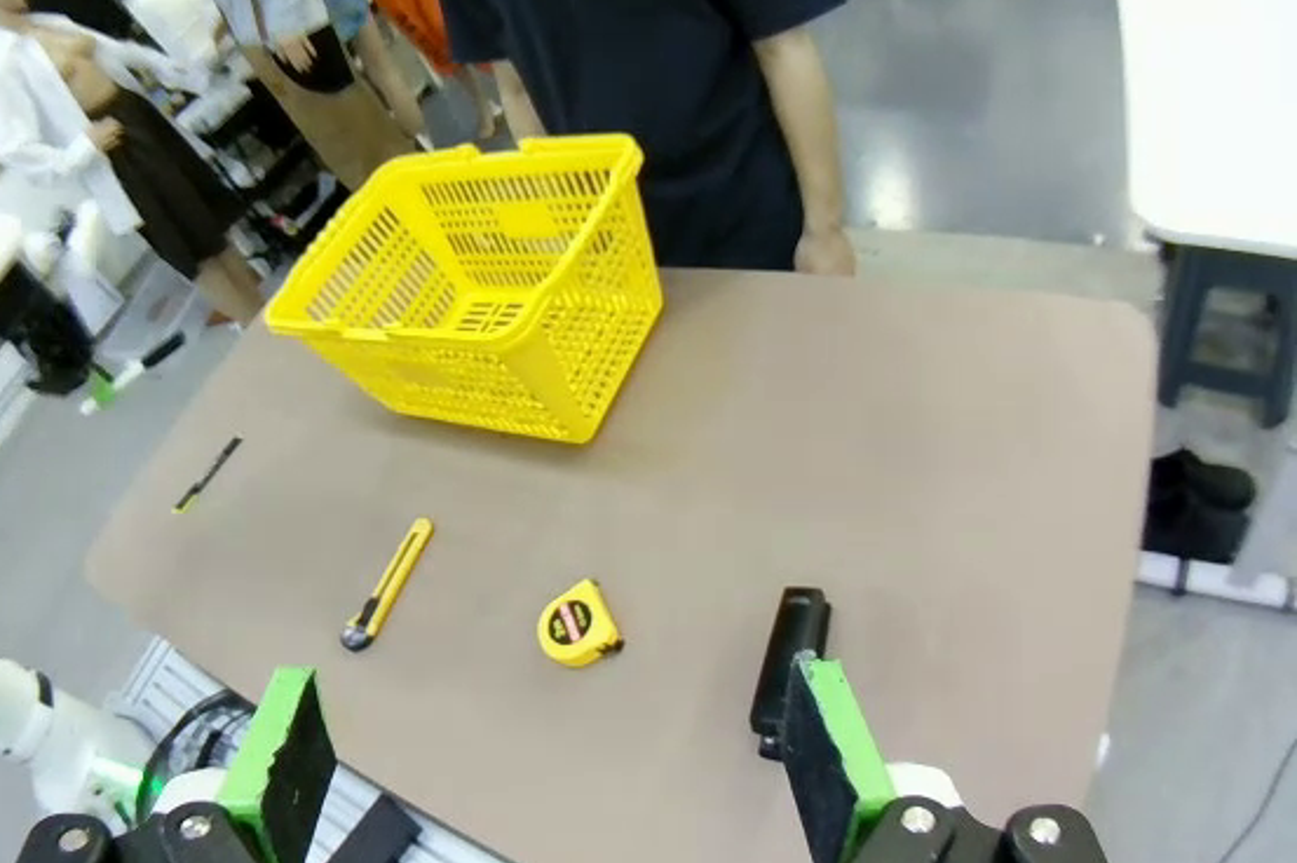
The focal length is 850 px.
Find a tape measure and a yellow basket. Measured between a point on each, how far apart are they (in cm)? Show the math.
Tape measure: at (575, 629), depth: about 65.0 cm
Yellow basket: at (481, 289), depth: about 100.2 cm
Gap across the image: about 33.3 cm
Depth gap = 100.2 - 65.0 = 35.2 cm
Total distance = sqrt(gap across the image^2 + depth gap^2) = sqrt(33.3^2 + 35.2^2) = 48.5 cm
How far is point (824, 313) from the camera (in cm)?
76.8
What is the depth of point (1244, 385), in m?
1.261
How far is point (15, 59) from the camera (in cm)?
204.5
